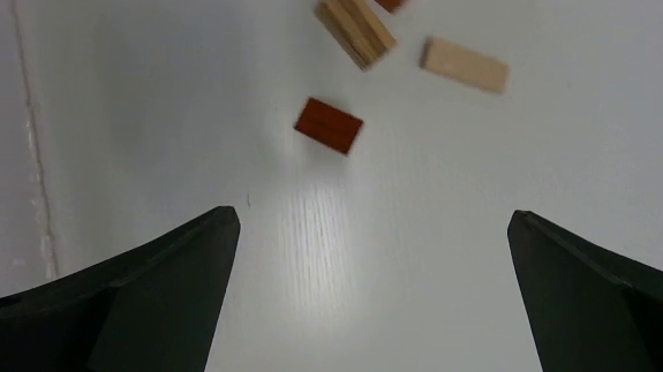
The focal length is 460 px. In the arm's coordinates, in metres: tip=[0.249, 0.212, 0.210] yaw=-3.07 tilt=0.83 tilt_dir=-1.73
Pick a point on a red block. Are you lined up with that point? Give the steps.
Red block: at (329, 124)
Spot straight below the gripper: (304, 172)
Gap right in the image ≈ 0.017 m
Gap up in the image ≈ 0.037 m
Image right, in the arm's axes = (cos(yaw), sin(yaw)) = (cos(-3.07), sin(-3.07)) = (-0.997, -0.072)
Image up, in the arm's axes = (-sin(yaw), cos(yaw)) = (0.072, -0.997)
Move = gap right × image right + gap up × image up = 0.017 × (-0.997, -0.072) + 0.037 × (0.072, -0.997) = (-0.014, -0.038) m
Goal = tip + move = (0.249, 0.212) + (-0.014, -0.038) = (0.235, 0.174) m
Length of the move = √((-0.014)² + (-0.038)²) = 0.040 m
Lined up (within 0.02 m)? 0.040 ≥ 0.02, so no
